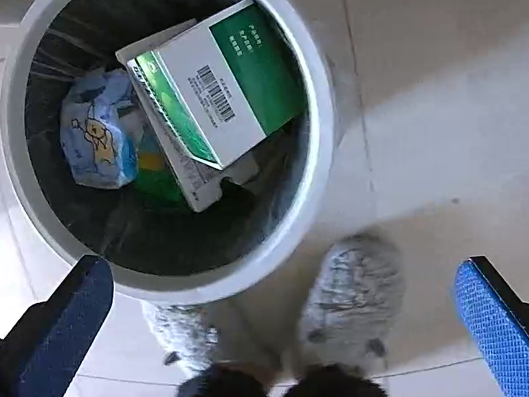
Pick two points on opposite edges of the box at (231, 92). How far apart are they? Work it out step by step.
Real span ~ 8.2 cm
Opposite edges: (188, 29), (263, 138)
Apparent span = sqrt((263 - 188)**2 + (138 - 29)**2) = 132 px
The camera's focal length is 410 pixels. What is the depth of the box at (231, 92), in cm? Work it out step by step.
Depth = focal length * real span / apparent span = 410 * 8.2 / 132 = 25.5 cm
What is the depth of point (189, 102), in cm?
23.6
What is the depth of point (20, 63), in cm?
25.7
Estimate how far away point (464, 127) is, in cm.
48.6
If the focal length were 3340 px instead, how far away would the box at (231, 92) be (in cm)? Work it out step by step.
Depth = focal length * real span / apparent span = 3340 * 8.2 / 132 = 207.5 cm
